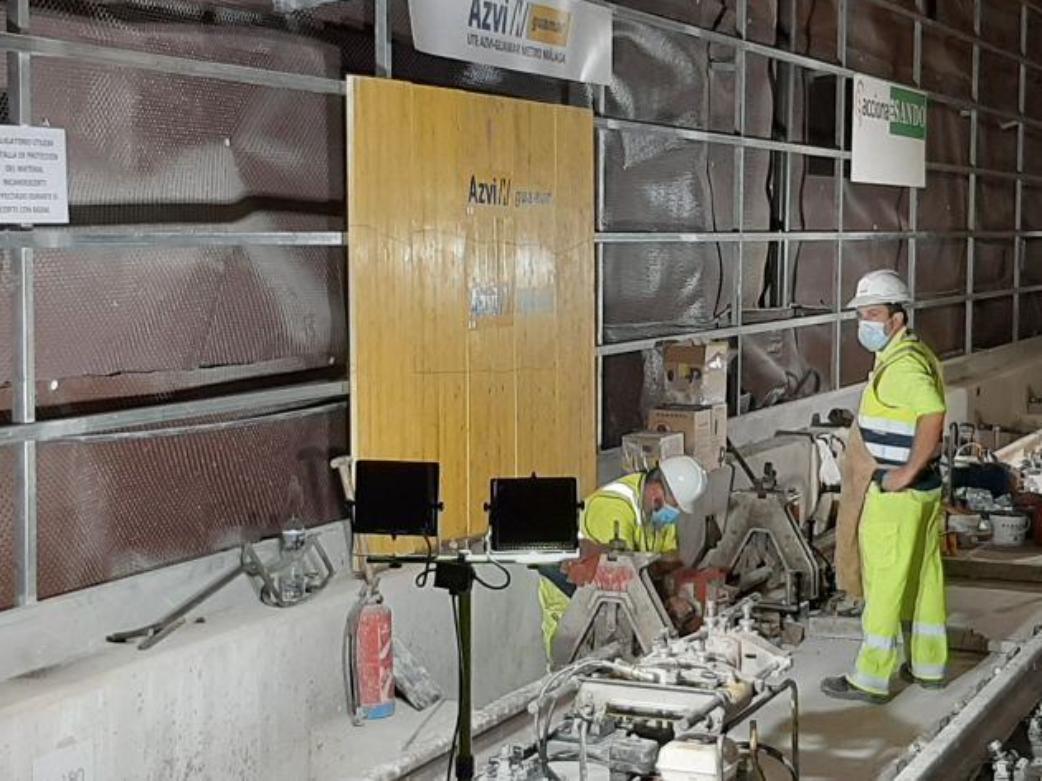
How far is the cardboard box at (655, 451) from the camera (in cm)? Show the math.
Opposite edges: (621, 453), (684, 447)
Real span ≈ 37.6 cm
Apparent span = √((684 − 621)² + (453 − 447)²) = 63 px
Focal length ≈ 1640 px
Depth = focal length × real span ÷ apparent span = 1640 × 37.6 ÷ 63 = 978.8 cm
